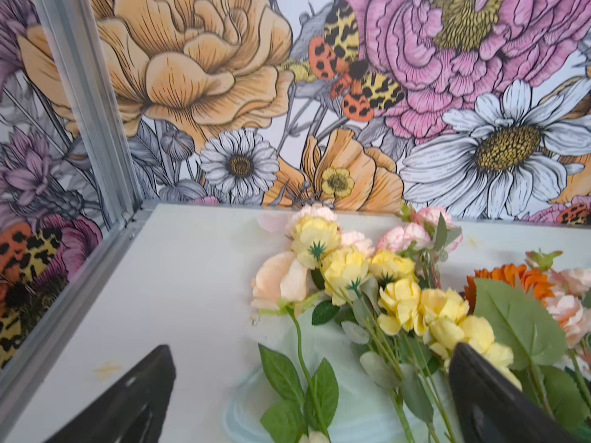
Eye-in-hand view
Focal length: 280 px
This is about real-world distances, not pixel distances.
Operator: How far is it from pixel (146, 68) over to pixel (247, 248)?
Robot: About 10.3 inches
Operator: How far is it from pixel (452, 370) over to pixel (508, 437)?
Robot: About 1.0 inches
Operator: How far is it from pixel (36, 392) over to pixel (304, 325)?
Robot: About 9.5 inches
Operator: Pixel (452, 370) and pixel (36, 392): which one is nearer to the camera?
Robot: Pixel (452, 370)
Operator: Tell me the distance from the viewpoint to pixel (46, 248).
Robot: About 14.1 inches
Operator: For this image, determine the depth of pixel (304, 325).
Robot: About 12.8 inches
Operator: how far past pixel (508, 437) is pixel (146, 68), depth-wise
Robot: About 12.0 inches
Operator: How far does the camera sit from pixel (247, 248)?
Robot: About 16.1 inches
